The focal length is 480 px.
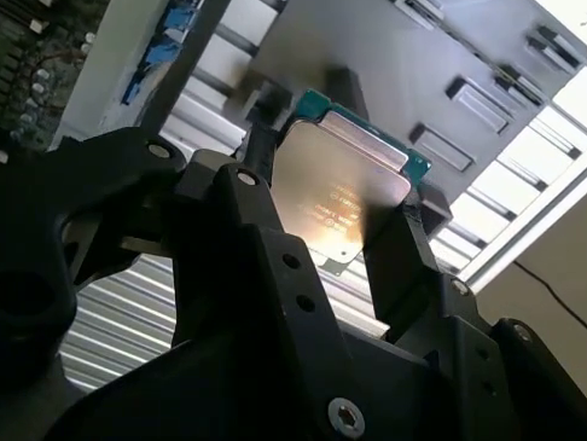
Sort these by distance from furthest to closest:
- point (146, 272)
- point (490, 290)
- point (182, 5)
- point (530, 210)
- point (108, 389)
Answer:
point (490, 290), point (146, 272), point (530, 210), point (182, 5), point (108, 389)

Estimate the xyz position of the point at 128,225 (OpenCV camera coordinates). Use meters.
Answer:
(-0.034, 0.001, 0.101)

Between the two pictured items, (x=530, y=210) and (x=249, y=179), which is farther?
(x=530, y=210)

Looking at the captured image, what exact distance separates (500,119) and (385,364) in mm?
346

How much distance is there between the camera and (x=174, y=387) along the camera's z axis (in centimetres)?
6.7

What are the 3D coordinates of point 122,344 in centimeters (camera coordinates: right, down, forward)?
(-19.3, 14.0, 55.2)

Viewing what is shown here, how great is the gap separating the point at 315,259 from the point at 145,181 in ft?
0.24

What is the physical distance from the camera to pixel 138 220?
0.333 ft

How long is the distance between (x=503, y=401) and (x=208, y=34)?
328 millimetres

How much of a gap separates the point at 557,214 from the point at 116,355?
497 mm

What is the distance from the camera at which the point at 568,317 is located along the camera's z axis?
5.326 ft

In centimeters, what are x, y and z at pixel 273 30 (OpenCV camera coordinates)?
(-1.5, -14.2, 35.3)

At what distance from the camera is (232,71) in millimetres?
376

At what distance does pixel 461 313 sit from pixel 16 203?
91 millimetres

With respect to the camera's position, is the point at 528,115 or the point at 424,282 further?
the point at 528,115

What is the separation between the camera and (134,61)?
210mm

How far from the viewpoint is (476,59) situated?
35.8cm

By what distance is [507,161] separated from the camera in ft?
1.35

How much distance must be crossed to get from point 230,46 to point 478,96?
0.653 ft

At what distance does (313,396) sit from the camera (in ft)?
0.21

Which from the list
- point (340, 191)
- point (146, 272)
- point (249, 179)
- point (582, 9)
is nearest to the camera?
point (249, 179)

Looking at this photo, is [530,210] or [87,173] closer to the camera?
[87,173]

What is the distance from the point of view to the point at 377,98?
0.38 metres
